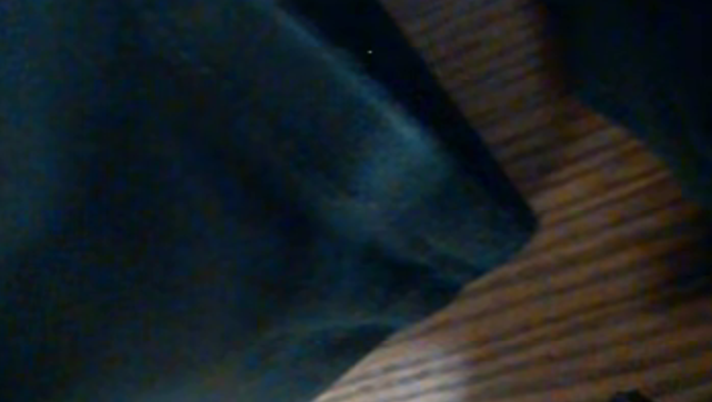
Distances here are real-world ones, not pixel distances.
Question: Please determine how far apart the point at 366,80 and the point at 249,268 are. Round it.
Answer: Roughly 3 cm.

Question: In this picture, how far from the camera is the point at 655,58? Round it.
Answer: Roughly 9 cm.

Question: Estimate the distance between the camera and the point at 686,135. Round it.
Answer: Roughly 9 cm.

